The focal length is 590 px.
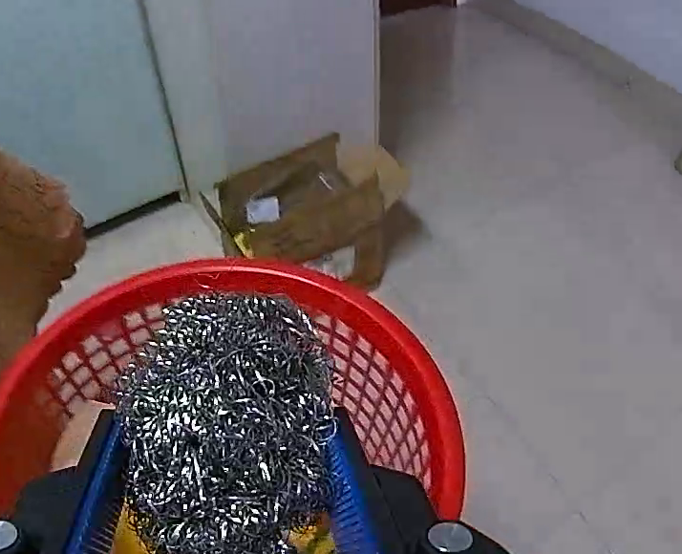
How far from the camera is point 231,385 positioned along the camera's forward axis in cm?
10.4

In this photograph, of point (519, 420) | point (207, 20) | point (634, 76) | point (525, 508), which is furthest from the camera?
point (634, 76)

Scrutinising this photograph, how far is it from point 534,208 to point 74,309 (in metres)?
1.21

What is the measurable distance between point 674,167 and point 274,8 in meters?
1.21

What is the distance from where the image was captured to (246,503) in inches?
3.75

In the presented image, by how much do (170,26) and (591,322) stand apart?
95.1 centimetres

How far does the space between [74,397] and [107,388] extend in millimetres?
21

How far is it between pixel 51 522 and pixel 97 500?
10 millimetres

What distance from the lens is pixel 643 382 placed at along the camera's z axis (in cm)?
100.4

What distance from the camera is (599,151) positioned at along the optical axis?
4.832 ft

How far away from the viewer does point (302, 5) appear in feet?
2.77

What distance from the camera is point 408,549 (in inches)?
3.11

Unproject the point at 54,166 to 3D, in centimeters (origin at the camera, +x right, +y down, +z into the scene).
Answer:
(-56.1, -22.5, 105.7)

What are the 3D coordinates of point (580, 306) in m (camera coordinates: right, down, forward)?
(0.490, 0.056, 1.125)

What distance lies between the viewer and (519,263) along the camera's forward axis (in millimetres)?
1203

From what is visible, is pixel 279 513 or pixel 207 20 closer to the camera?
pixel 279 513

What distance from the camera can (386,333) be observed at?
0.856 feet

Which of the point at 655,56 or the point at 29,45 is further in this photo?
the point at 655,56

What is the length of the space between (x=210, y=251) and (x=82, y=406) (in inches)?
37.94

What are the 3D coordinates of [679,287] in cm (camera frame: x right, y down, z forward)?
(76.6, 1.9, 116.0)

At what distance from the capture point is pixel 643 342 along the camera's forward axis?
1067mm

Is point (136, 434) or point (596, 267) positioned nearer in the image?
point (136, 434)

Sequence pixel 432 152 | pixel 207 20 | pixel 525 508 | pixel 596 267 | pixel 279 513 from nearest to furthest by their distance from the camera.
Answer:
pixel 279 513, pixel 207 20, pixel 525 508, pixel 596 267, pixel 432 152
